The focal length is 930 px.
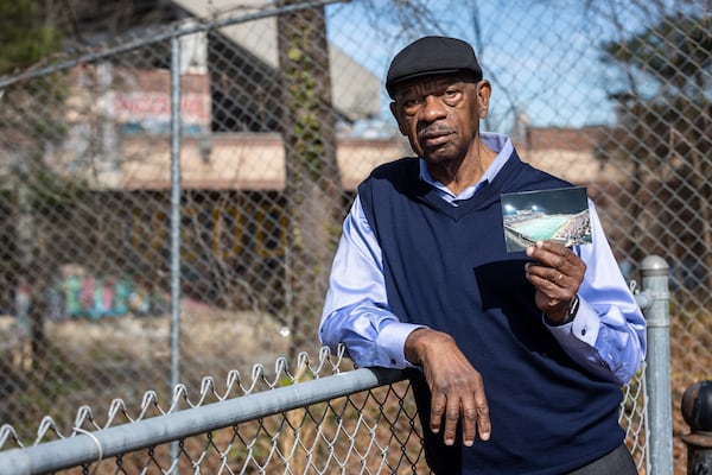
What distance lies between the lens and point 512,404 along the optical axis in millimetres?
2189

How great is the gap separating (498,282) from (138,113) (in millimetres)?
5591

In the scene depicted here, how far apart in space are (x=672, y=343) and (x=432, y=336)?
333 centimetres

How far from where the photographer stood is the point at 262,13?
16.7 feet

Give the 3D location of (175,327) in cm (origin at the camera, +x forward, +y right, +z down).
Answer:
(510, -100, 49)

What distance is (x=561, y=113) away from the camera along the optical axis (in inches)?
191

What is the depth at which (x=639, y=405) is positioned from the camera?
15.2ft

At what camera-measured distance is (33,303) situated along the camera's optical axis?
740 centimetres

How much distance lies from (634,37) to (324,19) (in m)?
1.94

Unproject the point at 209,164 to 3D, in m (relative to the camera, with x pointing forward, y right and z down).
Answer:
(6.61, -1.05, -0.52)

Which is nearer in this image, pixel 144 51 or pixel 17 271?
pixel 144 51

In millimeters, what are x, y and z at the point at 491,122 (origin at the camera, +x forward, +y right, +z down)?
(5074, 745, -628)

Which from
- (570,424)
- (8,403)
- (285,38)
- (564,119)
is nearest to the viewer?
(570,424)

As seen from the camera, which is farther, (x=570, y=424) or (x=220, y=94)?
(x=220, y=94)

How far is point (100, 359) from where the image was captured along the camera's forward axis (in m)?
6.81

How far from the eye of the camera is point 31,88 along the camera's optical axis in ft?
21.8

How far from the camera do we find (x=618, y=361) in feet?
7.23

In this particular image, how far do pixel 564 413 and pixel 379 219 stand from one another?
66cm

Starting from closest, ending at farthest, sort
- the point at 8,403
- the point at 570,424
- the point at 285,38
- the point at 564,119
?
the point at 570,424, the point at 564,119, the point at 285,38, the point at 8,403

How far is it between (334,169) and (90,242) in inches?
82.6

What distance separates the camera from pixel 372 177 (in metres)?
2.50

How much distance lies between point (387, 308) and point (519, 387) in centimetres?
38
